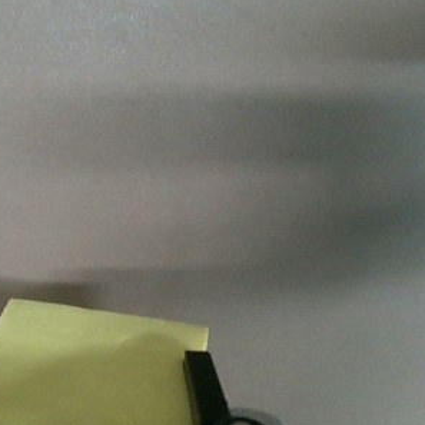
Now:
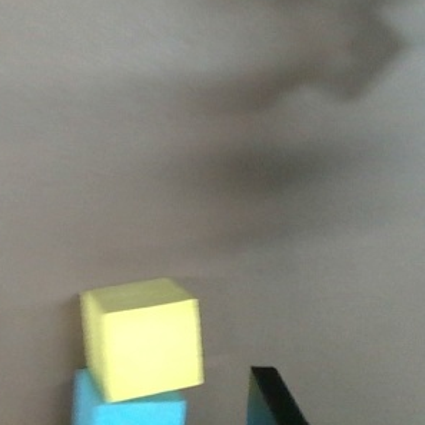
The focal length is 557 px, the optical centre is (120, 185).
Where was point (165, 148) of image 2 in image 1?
[268, 106]
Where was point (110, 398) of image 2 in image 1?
out of view
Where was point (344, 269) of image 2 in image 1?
out of view
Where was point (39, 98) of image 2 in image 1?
out of view
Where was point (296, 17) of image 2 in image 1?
out of view
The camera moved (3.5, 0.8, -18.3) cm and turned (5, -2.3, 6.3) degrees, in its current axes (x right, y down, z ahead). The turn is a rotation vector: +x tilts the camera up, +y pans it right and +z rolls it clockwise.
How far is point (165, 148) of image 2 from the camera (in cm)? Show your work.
Same point in image 1: (268, 106)
Lens distortion: small
Without the rotation = (268, 106) rotated by (-5, 2.3, -6.3) degrees = (284, 137)
Shift in x = 284 − 165 = 119 px
Pixels from centre = 284 − 120 = 164 px
Depth = (focal length × move right − pixels from centre × move ahead) / shift = (557 × 3.5 − 164 × (-18.3)) / 119 = (1949.5 − (-3001.2)) / 119 = 4950.7 / 119 = 41.6 cm
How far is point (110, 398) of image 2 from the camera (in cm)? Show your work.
Same point in image 1: out of view, so can't triangulate
Depth ≈ 33.9 cm
